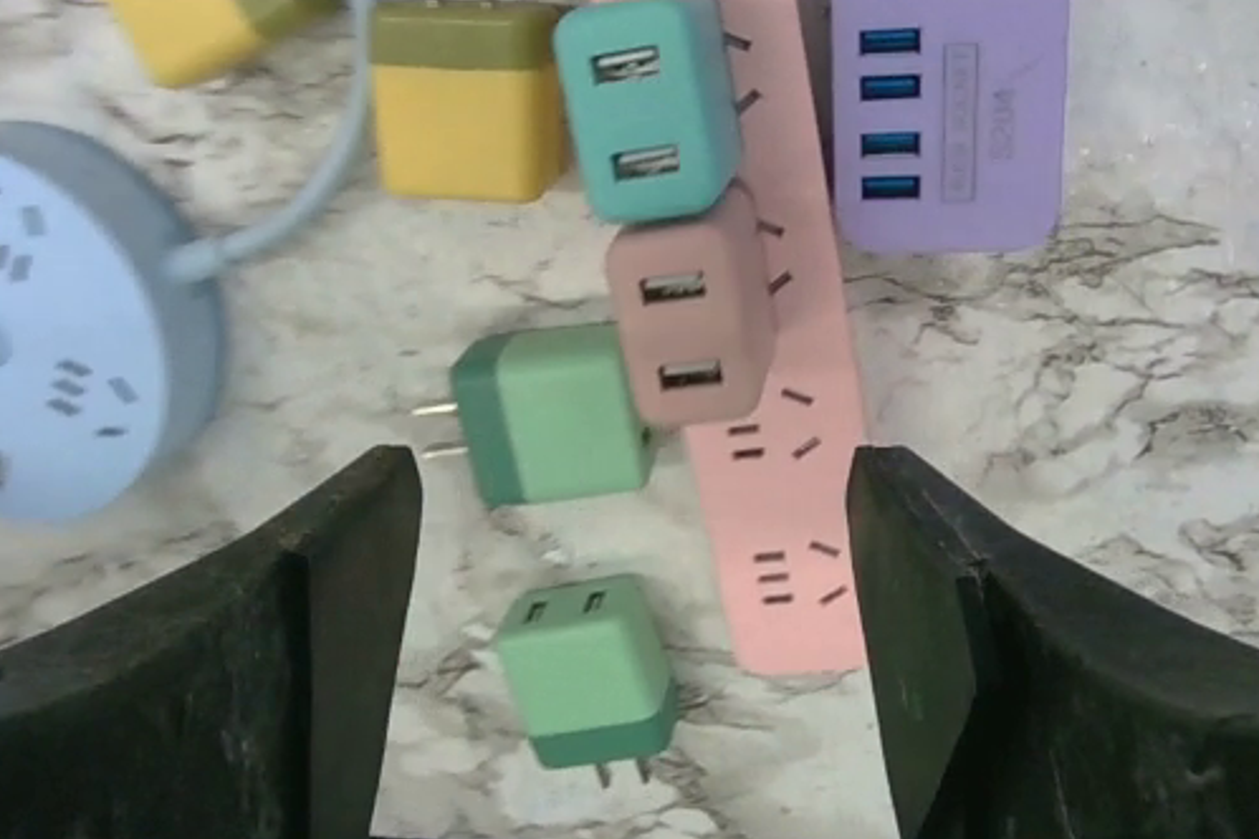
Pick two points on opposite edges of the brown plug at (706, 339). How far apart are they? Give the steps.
Physical span ≈ 4.1 cm
Opposite edges: (680, 221), (724, 420)
Apparent span = √((724 - 680)² + (420 - 221)²) = 204 px
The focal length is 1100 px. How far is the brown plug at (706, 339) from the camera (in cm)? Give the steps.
Depth = focal length · physical span / apparent span = 1100 · 4.1 / 204 = 22.1 cm
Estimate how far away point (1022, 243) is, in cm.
24.0
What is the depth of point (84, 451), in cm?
29.5
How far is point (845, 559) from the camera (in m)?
0.28
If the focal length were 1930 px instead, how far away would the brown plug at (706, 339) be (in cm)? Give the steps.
Depth = focal length · physical span / apparent span = 1930 · 4.1 / 204 = 38.8 cm
